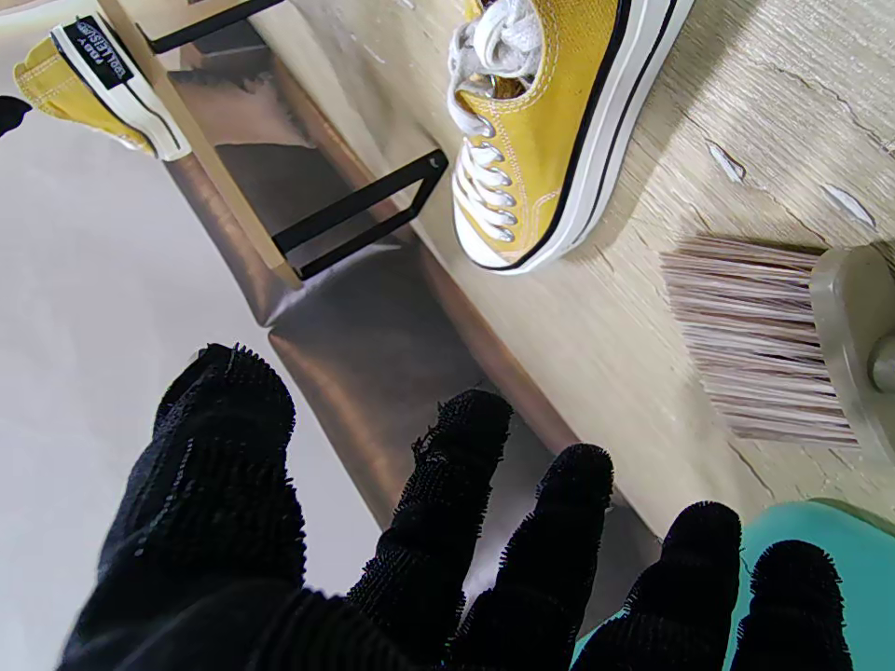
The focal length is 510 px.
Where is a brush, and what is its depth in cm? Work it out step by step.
Position in the image: (800, 354)
Edges: (858, 448), (892, 276)
Span in pixels = √((892 - 858)² + (448 - 276)²) = 175 px
Physical span ≈ 5.4 cm
Depth = focal length · physical span / span in pixels = 510 · 5.4 / 175 = 15.7 cm
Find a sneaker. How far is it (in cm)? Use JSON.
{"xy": [538, 139], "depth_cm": 18.7}
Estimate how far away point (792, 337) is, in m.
0.170
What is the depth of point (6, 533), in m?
0.483
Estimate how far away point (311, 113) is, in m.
0.720
